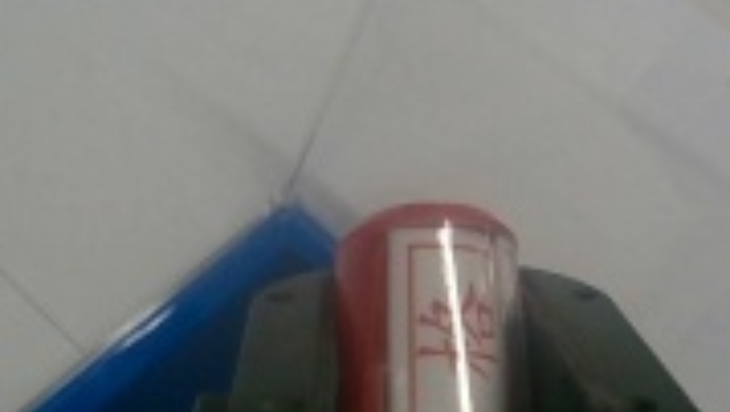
<question>What is the distance between the camera and the spot at pixel (650, 283)? Tell me briefly.</question>
<answer>Roughly 215 millimeters from the viewpoint.</answer>
<question>What's the z-distance of the spot at pixel (532, 55) from the camera? Tell me briefly.</question>
<answer>Depth: 249 millimeters.</answer>
<question>How far from the camera would you say the spot at pixel (148, 320) is? Tell me briefly.</question>
<answer>176 millimeters.</answer>
